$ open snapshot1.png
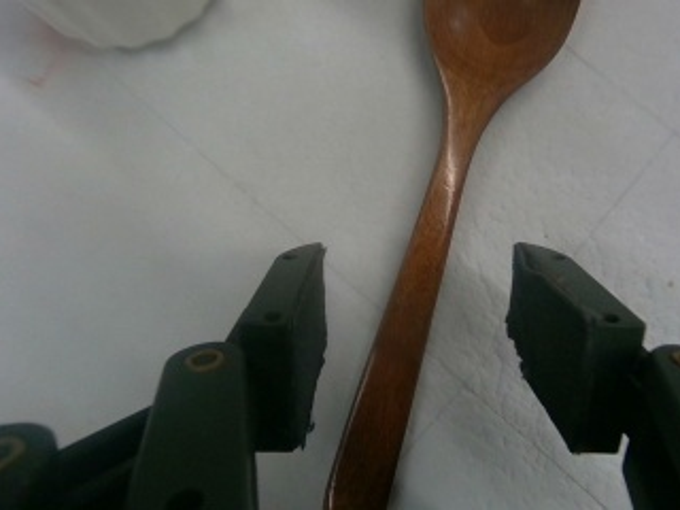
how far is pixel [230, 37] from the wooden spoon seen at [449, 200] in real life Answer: Approximately 0.080 meters.
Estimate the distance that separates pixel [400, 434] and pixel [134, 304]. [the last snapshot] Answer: Approximately 0.081 meters.
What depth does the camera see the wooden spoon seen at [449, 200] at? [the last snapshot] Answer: Approximately 0.122 meters.
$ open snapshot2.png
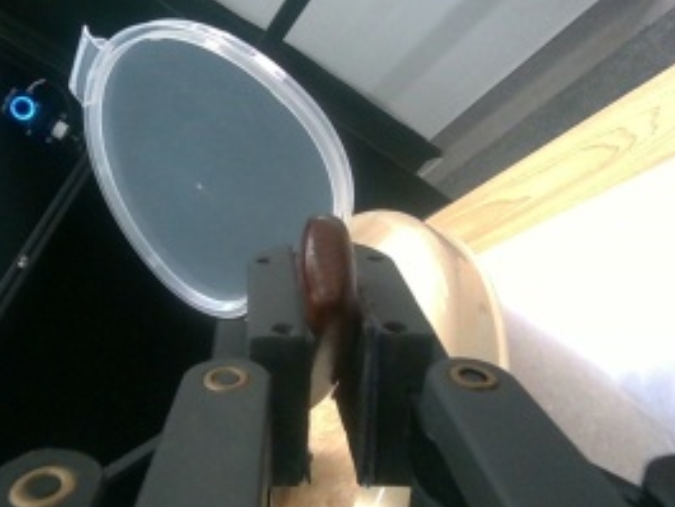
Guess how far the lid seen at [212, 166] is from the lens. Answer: Approximately 0.234 meters.
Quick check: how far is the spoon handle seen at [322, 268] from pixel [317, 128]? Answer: Approximately 0.107 meters.
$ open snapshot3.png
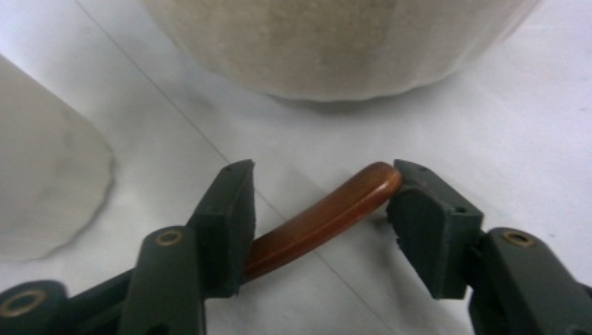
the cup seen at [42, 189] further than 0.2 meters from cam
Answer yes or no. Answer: No.
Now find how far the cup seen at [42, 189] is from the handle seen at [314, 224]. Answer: Approximately 0.083 meters.
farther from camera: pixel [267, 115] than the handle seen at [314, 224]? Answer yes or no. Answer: Yes.
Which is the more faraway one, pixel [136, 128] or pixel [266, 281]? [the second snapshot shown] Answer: Pixel [136, 128].
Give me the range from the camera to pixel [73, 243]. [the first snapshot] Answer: Approximately 0.137 meters.
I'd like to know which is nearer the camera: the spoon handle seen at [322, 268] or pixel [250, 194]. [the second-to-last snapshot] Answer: The spoon handle seen at [322, 268].
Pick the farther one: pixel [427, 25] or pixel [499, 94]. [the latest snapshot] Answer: Pixel [499, 94].
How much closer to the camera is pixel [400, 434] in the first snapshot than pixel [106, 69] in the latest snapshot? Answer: 0.029 meters.
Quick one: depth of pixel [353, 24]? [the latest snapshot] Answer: Approximately 0.072 meters.
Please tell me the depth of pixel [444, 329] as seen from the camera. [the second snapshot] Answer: Approximately 0.160 meters.
